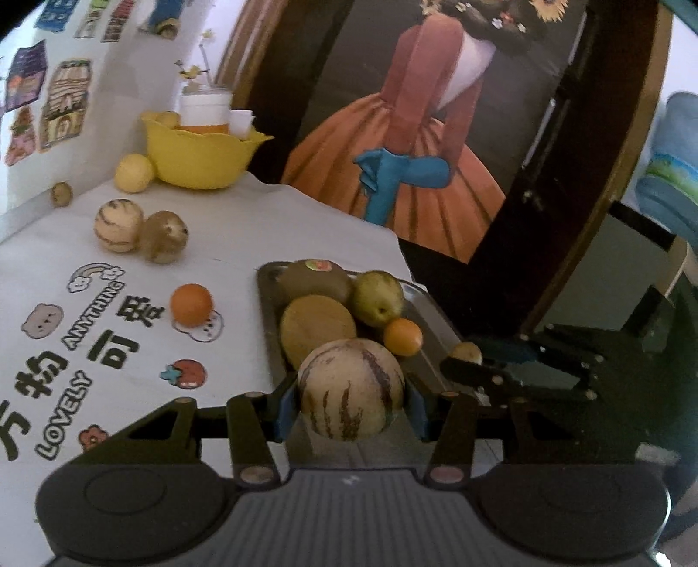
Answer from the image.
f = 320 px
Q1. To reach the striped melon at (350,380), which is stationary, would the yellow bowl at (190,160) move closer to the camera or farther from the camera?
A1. Closer

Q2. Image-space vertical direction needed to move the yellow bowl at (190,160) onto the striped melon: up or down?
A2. Down

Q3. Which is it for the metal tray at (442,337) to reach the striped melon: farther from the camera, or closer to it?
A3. Closer

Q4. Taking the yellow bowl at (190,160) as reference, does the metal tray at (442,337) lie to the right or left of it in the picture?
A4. Right

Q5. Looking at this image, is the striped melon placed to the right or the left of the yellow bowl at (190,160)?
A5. Right

